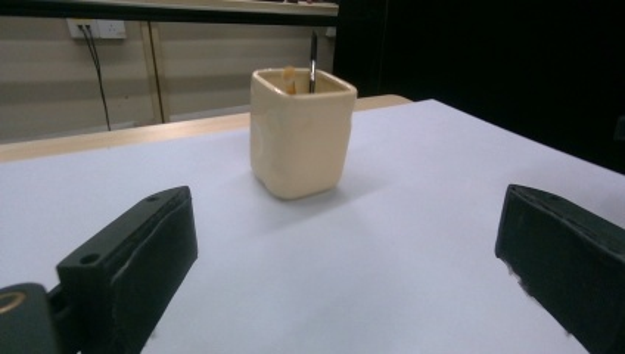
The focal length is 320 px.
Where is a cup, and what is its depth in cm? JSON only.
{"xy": [299, 127], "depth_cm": 27.1}
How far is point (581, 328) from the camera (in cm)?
6.8
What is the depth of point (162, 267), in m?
0.076
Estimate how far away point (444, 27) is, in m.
1.221
